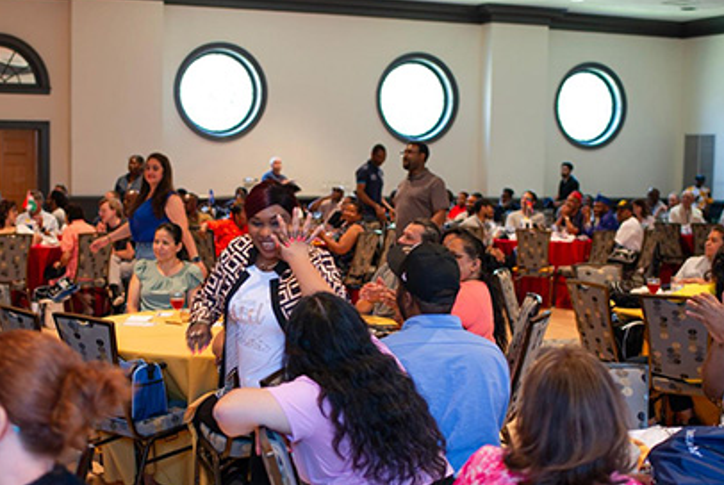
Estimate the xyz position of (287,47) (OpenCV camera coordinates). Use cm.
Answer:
(-117, -307, 1790)

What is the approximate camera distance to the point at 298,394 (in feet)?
10.1

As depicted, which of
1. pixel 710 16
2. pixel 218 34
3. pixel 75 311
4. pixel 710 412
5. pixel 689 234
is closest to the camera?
pixel 710 412

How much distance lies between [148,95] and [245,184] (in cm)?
226

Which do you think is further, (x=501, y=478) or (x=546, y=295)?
(x=546, y=295)

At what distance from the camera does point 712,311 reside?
12.3ft

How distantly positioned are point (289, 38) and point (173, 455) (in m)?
13.1

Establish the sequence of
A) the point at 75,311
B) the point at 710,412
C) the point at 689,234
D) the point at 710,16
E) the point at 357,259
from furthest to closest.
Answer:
1. the point at 710,16
2. the point at 689,234
3. the point at 357,259
4. the point at 75,311
5. the point at 710,412

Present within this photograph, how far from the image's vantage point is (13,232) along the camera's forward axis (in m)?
11.2

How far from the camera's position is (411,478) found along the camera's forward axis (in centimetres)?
307

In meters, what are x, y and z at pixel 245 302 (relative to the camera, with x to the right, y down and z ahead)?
(-0.45, 0.23, 4.33)

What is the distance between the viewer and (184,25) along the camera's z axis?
1703 centimetres

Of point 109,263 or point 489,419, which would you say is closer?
point 489,419

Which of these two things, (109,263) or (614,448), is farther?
(109,263)

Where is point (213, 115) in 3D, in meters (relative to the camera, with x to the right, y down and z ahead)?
(-2.33, -2.00, 17.67)

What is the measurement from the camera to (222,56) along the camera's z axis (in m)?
17.6

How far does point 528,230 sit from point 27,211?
599cm

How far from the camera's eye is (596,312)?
22.0 ft

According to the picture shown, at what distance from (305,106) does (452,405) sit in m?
14.9

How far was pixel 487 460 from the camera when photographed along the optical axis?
2.49 meters

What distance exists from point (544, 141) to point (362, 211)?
6166 mm

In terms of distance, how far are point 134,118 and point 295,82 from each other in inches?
115

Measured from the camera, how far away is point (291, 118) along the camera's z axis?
17981 mm
